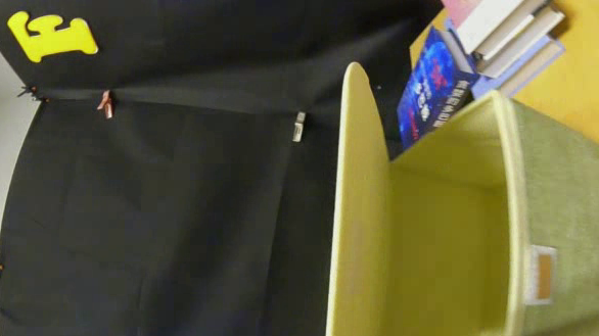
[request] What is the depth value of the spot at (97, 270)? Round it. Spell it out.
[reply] ninety centimetres
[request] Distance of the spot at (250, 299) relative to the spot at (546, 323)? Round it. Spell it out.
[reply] ninety centimetres
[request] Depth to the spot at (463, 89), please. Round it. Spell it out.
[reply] forty-five centimetres
